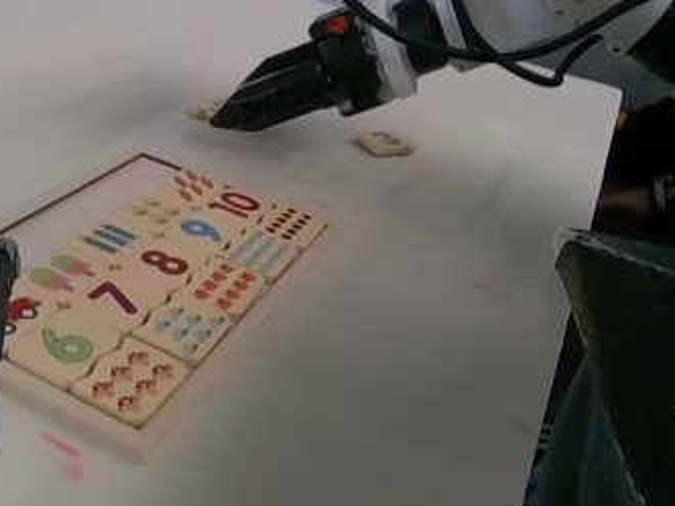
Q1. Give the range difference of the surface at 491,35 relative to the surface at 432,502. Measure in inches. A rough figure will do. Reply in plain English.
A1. That's about 7 inches.

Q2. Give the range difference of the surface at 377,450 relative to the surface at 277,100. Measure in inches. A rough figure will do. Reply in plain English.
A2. That's about -7 inches.

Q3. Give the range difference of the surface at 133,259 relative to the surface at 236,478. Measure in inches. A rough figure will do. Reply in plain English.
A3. That's about 3 inches.

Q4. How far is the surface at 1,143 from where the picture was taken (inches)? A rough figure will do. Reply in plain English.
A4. The camera is 16 inches from the surface at 1,143.

